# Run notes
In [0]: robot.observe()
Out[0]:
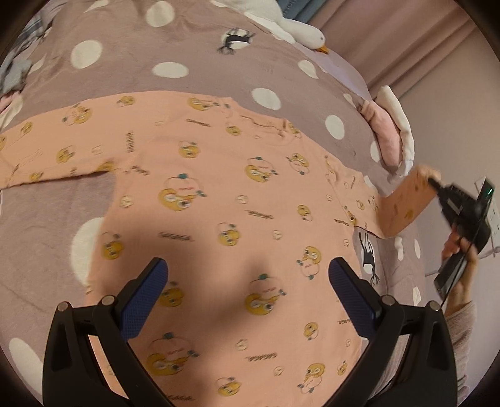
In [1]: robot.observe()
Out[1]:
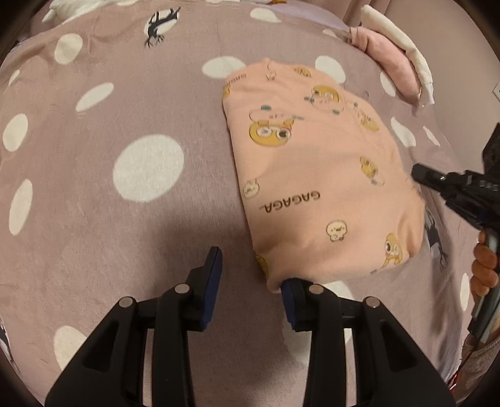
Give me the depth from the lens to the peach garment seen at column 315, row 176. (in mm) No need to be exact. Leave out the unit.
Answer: 122
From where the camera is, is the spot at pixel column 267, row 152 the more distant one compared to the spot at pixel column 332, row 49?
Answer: nope
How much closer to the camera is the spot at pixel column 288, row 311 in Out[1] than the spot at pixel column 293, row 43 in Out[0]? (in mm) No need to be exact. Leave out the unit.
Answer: 381
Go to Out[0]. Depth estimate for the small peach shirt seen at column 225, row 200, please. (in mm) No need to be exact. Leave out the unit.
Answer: 211
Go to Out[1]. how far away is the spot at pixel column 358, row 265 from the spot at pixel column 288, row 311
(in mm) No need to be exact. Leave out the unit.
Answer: 52
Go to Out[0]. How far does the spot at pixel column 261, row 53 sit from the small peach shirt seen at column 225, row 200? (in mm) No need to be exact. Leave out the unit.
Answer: 365
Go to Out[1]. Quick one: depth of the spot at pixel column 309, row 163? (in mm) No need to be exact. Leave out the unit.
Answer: 128
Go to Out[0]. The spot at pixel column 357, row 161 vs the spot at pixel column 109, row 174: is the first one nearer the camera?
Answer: nope
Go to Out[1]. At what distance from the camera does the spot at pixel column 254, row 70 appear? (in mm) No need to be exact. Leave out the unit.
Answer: 181
